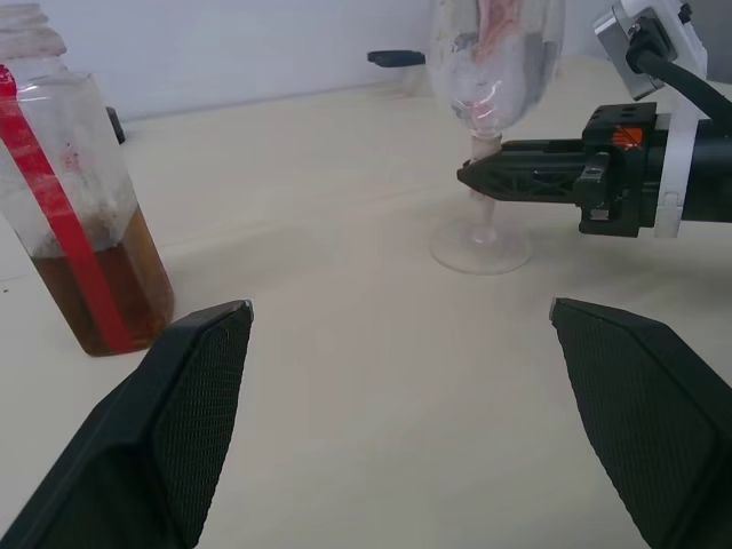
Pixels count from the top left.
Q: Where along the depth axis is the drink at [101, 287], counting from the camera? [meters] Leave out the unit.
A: 0.217
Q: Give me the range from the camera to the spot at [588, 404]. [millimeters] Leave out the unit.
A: 87
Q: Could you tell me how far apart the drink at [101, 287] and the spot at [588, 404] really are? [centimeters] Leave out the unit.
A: 21.6
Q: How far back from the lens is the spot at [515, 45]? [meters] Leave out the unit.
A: 0.205
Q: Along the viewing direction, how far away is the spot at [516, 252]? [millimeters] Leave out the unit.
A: 290
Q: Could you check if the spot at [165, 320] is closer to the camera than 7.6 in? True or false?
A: False.
